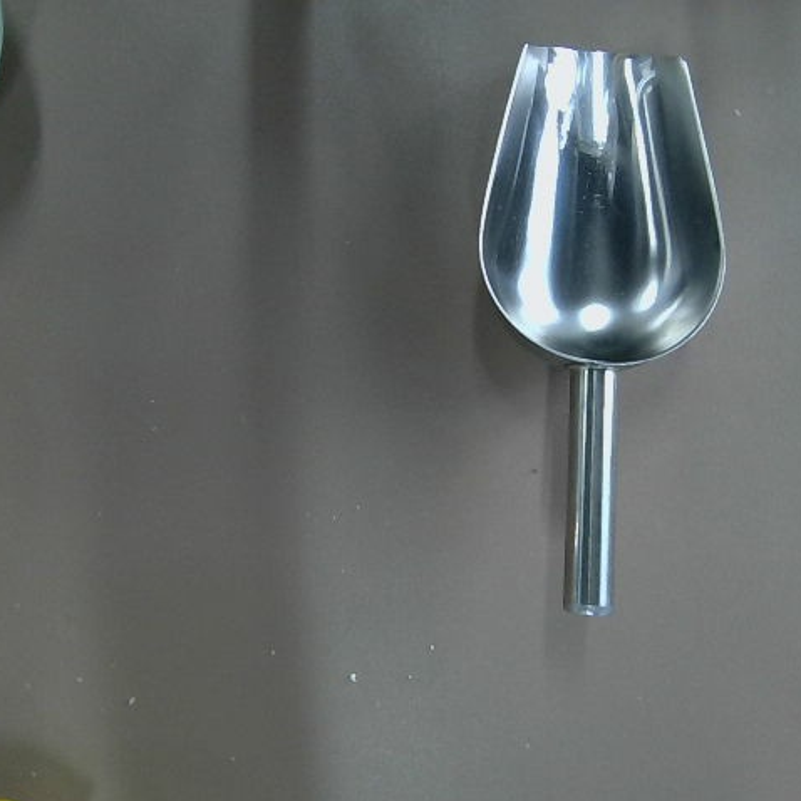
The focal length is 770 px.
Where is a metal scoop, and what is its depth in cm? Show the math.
Location: (600, 230)
Endpoints: (571, 611), (618, 53)
Size in the image = sqrt((618 - 571)^2 + (611 - 53)^2) = 560 px
Actual size ≈ 23.1 cm
Distance from the camera = focal length * actual size / size in the image = 770 * 23.1 / 560 = 31.8 cm
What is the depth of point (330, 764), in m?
0.340
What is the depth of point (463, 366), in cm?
34.1
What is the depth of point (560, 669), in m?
0.342
